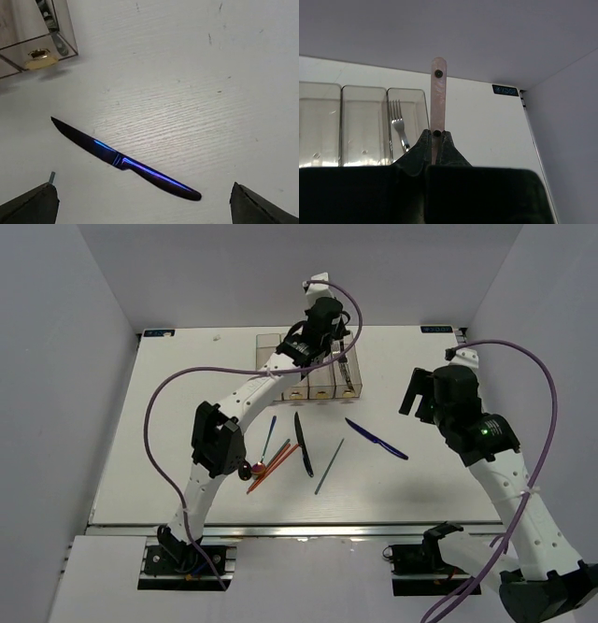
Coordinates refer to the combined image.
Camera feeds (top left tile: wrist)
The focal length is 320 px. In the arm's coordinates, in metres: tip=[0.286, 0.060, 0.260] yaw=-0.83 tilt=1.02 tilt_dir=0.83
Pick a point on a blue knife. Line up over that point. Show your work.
Blue knife: pixel (128, 163)
Going straight down, the gripper lands at: (180, 195)
Offset right in the picture ≈ -0.064 m
Offset up in the picture ≈ 0.038 m
Picture right, in the arm's axes = (cos(yaw), sin(yaw)) = (cos(-0.83), sin(-0.83)) = (0.675, -0.738)
Picture up, in the arm's axes = (-sin(yaw), cos(yaw)) = (0.738, 0.675)
Move = offset right × picture right + offset up × picture up = -0.064 × (0.675, -0.738) + 0.038 × (0.738, 0.675) = (-0.015, 0.073) m
Goal = tip + move = (0.286, 0.060) + (-0.015, 0.073) = (0.271, 0.133) m
Length of the move = √((-0.015)² + 0.073²) = 0.075 m
Lined up before moving (within 0.02 m)? 0.075 ≥ 0.02, so no
